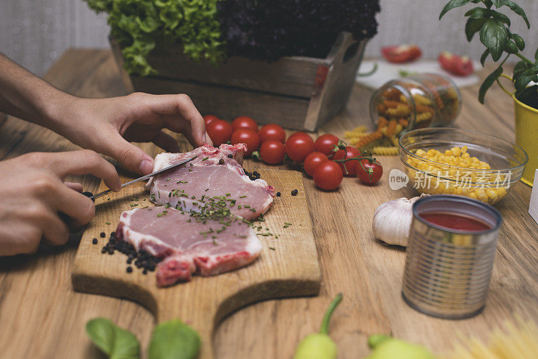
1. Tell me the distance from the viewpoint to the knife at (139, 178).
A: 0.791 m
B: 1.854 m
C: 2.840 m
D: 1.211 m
A
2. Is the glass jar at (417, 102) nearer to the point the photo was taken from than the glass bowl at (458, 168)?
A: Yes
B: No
B
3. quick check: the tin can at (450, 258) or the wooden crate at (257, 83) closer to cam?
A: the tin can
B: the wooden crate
A
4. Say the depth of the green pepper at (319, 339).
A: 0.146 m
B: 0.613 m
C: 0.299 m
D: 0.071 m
B
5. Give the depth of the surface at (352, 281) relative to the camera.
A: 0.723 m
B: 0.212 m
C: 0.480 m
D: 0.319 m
A
